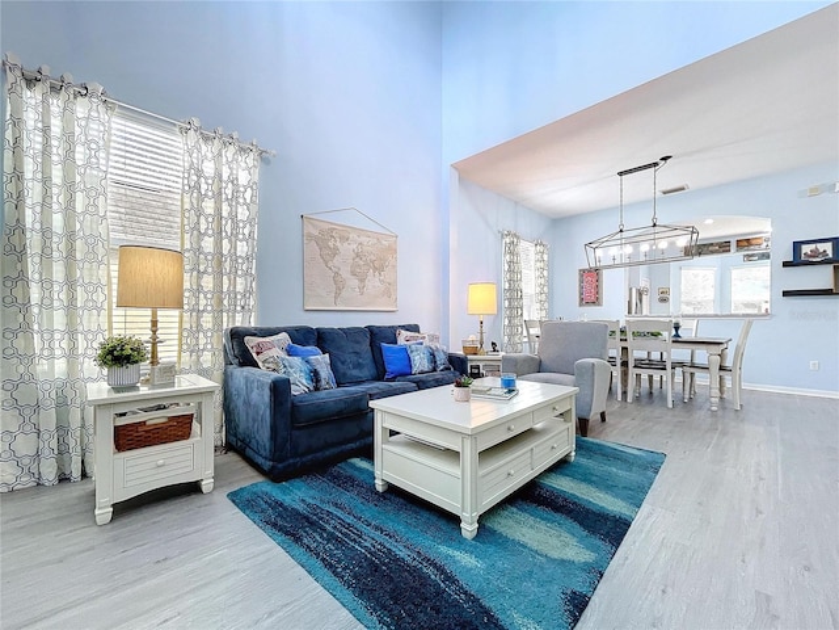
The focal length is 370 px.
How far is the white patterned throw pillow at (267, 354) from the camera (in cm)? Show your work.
Edges: (244, 343), (291, 343)
Physical span ≈ 33.9 cm
Apparent span = 291 − 244 = 47 px
Distance from the camera = focal length × physical span / apparent span = 370 × 33.9 / 47 = 266.9 cm
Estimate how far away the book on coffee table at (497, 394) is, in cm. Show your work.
Edges: (471, 391), (517, 394)
Physical span ≈ 28.1 cm
Apparent span = √((517 − 471)² + (394 − 391)²) = 46 px
Distance from the camera = focal length × physical span / apparent span = 370 × 28.1 / 46 = 226.0 cm
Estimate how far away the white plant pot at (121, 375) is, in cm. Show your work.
Edges: (106, 377), (140, 375)
Physical span ≈ 18.0 cm
Apparent span = √((140 − 106)² + (377 − 375)²) = 34 px
Distance from the camera = focal length × physical span / apparent span = 370 × 18.0 / 34 = 195.9 cm
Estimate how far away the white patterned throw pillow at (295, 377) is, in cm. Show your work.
Edges: (277, 355), (309, 392)
Physical span ≈ 34.4 cm
Apparent span = √((309 − 277)² + (392 − 355)²) = 49 px
Distance from the camera = focal length × physical span / apparent span = 370 × 34.4 / 49 = 259.8 cm
